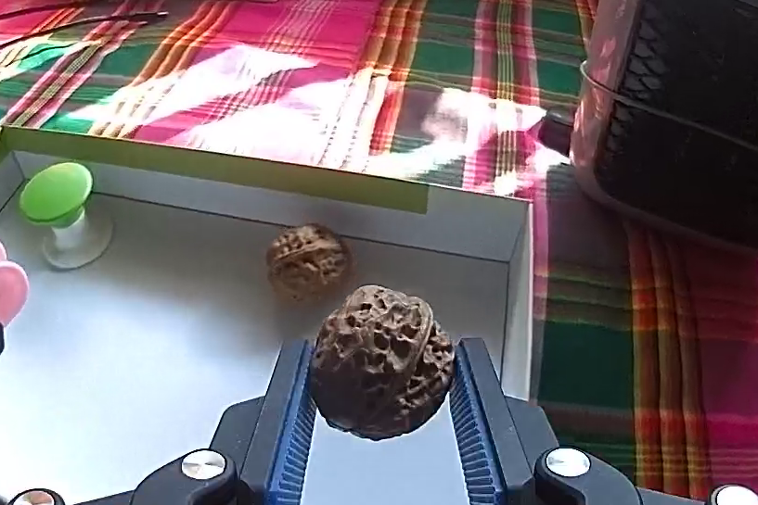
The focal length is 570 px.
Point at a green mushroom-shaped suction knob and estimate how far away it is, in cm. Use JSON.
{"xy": [59, 209], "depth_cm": 19.6}
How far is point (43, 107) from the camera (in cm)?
29.6
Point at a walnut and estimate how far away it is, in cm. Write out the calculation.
Location: (308, 260)
Edge pixels: (280, 285), (333, 232)
Apparent size = √((333 − 280)² + (285 − 232)²) = 75 px
Actual size ≈ 2.6 cm
Depth = focal length × actual size ÷ apparent size = 570 × 2.6 ÷ 75 = 19.8 cm
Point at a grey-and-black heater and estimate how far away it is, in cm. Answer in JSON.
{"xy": [725, 82], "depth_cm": 17.5}
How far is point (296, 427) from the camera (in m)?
0.09
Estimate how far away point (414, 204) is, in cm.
20.9
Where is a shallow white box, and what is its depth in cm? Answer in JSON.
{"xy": [160, 379], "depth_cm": 18.3}
